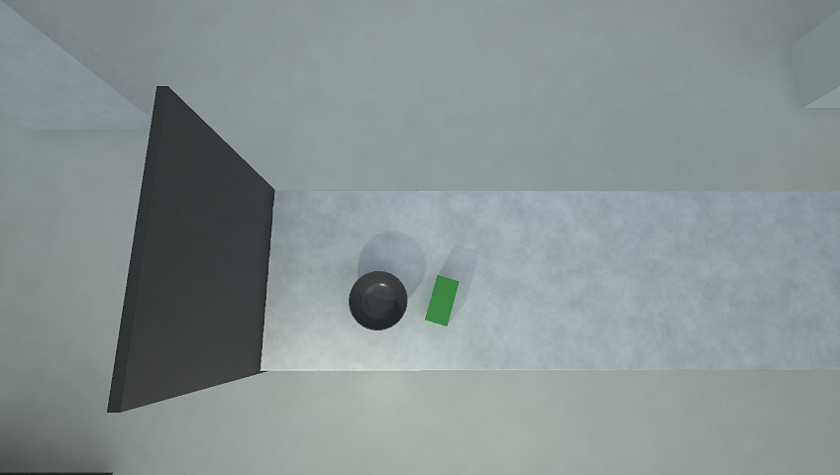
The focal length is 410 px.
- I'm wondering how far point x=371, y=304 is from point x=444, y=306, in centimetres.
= 21
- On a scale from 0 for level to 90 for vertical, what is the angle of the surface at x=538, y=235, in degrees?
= 0
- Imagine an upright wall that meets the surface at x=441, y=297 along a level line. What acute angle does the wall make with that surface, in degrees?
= 90
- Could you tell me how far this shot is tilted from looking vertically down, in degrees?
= 12
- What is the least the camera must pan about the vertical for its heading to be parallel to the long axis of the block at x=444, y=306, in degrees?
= 15
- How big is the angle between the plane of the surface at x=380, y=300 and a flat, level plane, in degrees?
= 0
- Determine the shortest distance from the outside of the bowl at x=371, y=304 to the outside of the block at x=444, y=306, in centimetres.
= 6
